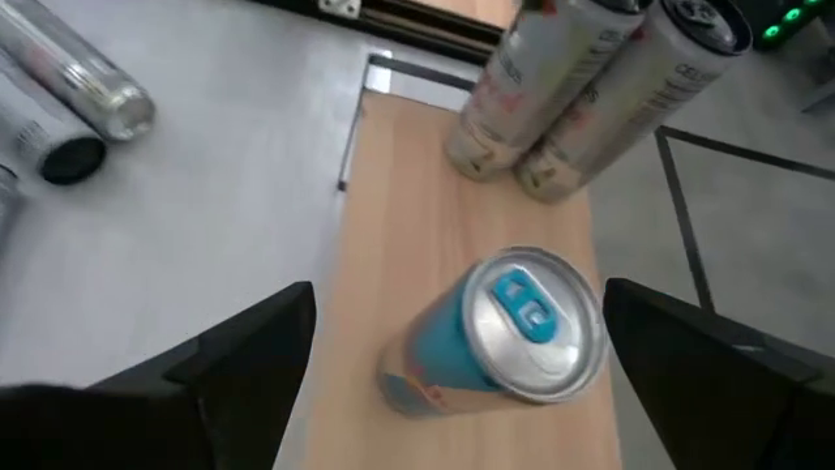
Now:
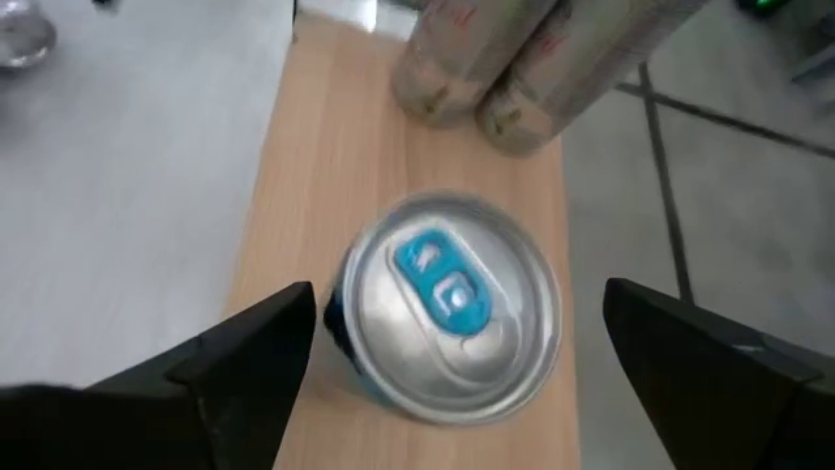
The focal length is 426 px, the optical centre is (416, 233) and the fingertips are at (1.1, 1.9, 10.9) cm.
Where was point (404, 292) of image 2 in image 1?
[501, 313]
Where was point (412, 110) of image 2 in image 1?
[463, 169]
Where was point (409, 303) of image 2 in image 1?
[505, 320]
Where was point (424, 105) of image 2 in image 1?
[473, 165]
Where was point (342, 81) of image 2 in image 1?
[403, 148]
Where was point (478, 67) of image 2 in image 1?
[519, 137]
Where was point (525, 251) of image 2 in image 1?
[577, 285]
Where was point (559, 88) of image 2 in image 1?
[587, 152]
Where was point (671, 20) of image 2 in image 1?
[681, 98]
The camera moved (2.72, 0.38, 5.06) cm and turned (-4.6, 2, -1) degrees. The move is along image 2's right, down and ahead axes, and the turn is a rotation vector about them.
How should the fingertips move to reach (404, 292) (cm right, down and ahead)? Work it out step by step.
Same point in image 1: (501, 313)
Lens distortion: small
Without the rotation = (501, 313) rotated by (4.6, -2, 1) degrees = (484, 279)
Shift in x = 484 - 404 = 80 px
Pixels from centre = 484 - 416 = 68 px
Depth = (focal length × move right - pixels from centre × move ahead) / shift = (426 × 2.72 - 68 × 5.06) / 80 = (1158.72 - 344.08) / 80 = 814.64 / 80 = 10.2 cm
Right of the camera = (x - centre x) × depth / focal length = (404 - 416) × 10.2 / 426 = -0.3 cm
Down from the camera = (y - centre y) × depth / focal length = (292 - 233) × 10.2 / 426 = 1.4 cm
Offset = (right, down, depth) - fingertips = (-0.3, 1.4, 10.2) - (1.1, 1.9, 10.9) = (-1.4, -0.5, -0.7) cm
Between the fingers? yes
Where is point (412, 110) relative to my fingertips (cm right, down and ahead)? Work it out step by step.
Same point in image 1: (463, 169)
Lens distortion: small
Without the rotation = (463, 169) rotated by (4.6, -2, 1) degrees = (450, 135)
Shift in x = 450 - 412 = 38 px
Pixels from centre = 450 - 416 = 34 px
Depth = (focal length × move right - pixels from centre × move ahead) / shift = (426 × 2.72 - 34 × 5.06) / 38 = (1158.72 - 172.04) / 38 = 986.68 / 38 = 26.0 cm
Right of the camera = (x - centre x) × depth / focal length = (412 - 416) × 26.0 / 426 = -0.2 cm
Down from the camera = (y - centre y) × depth / focal length = (110 - 233) × 26.0 / 426 = -7.5 cm
Offset = (right, down, depth) - fingertips = (-0.2, -7.5, 26.0) - (1.1, 1.9, 10.9) = (-1.3, -9.4, 15.1) cm
Between the fingers? no
